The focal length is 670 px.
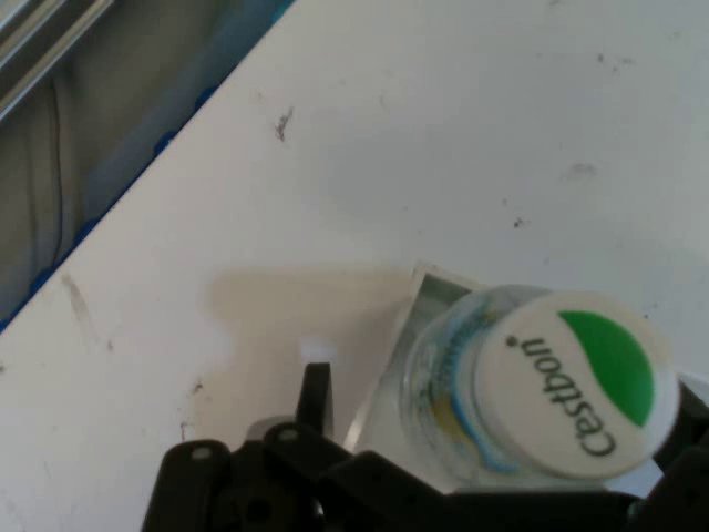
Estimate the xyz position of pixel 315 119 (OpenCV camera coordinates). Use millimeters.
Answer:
(-20, -73, 335)

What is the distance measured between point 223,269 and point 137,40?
360 millimetres

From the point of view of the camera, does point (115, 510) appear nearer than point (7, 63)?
Yes

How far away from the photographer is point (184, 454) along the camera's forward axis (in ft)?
0.395

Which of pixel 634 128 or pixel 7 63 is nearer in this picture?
pixel 634 128

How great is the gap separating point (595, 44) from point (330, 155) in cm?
14.2

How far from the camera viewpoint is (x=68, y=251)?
2.329 ft

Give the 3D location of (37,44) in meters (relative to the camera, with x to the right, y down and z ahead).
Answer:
(-0.189, -0.131, 0.402)

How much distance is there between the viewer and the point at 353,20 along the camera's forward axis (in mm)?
347

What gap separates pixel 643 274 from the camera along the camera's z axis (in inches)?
12.03

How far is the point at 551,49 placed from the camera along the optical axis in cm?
33.6

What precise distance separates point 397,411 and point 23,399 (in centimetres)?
17.2

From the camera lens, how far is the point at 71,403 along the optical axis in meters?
0.309

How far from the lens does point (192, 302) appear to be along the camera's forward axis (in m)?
0.316

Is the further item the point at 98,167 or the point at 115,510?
the point at 98,167

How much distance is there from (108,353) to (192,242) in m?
0.064

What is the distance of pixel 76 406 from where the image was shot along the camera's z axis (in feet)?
1.012
